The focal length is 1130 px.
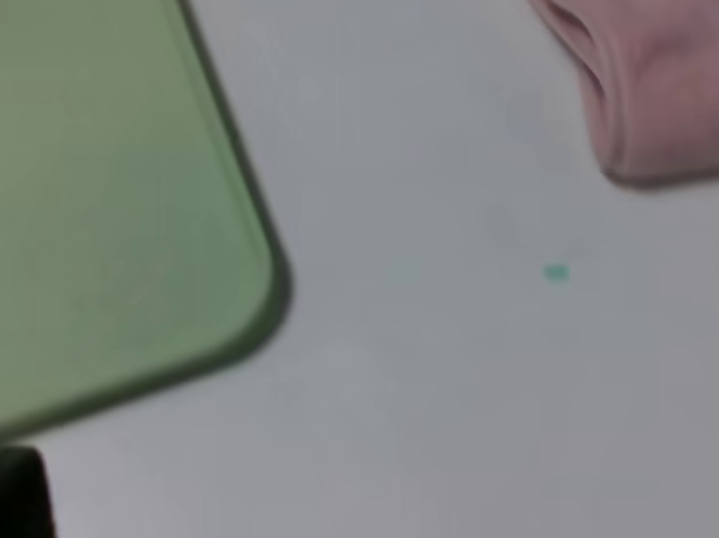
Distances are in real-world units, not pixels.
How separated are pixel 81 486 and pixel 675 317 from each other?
221 millimetres

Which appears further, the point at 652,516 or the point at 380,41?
the point at 380,41

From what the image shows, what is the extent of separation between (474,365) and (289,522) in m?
0.09

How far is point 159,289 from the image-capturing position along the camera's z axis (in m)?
0.43

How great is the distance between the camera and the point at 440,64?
1.574ft

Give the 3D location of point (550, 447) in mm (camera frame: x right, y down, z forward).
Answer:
(67, 62, 396)

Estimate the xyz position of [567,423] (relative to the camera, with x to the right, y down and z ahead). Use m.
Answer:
(0.073, 0.055, 0.400)

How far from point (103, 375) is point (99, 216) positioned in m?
0.07

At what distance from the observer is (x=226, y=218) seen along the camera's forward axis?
1.468ft

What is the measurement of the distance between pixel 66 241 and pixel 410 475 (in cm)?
16.4

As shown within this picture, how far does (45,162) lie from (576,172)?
214mm

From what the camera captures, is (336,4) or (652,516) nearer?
(652,516)

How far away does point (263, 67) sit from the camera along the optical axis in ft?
1.59

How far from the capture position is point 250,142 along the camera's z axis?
468 mm

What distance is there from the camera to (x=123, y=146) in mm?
467

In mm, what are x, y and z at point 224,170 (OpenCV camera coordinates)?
(-54, -40, 459)

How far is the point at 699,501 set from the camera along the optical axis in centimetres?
38.3

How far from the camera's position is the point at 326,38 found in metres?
0.49

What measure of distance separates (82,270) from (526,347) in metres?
0.17

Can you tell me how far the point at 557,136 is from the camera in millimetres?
458
